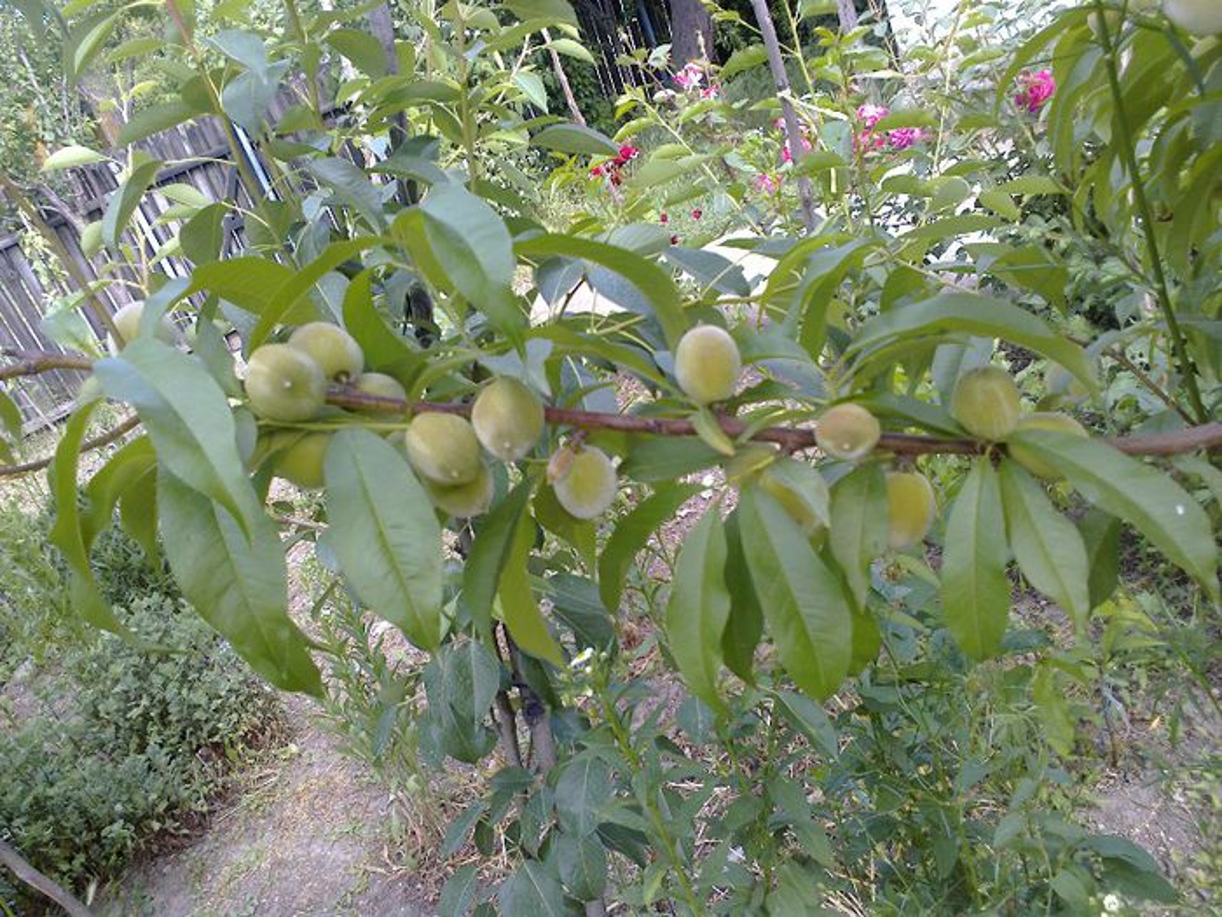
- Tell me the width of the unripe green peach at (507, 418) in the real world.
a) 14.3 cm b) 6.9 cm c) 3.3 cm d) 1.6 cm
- c
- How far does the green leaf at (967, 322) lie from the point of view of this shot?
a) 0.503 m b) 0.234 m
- a
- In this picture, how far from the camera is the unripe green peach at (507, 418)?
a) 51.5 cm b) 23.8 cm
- a
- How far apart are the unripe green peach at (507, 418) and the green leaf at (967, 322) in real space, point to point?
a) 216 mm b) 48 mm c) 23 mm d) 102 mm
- a
